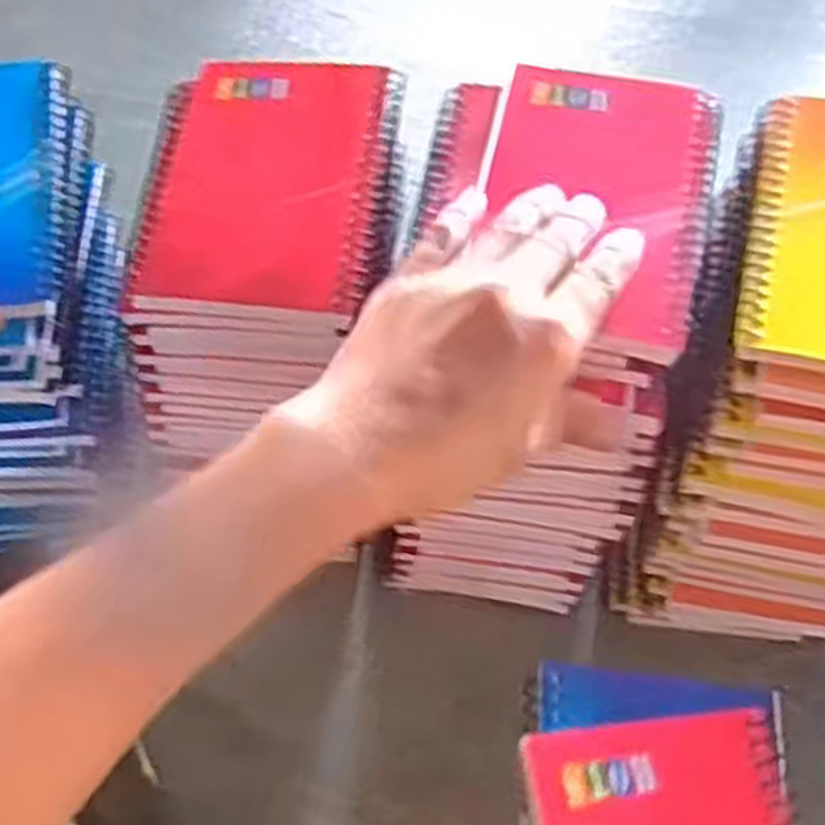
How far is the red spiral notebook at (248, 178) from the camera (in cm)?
42.5
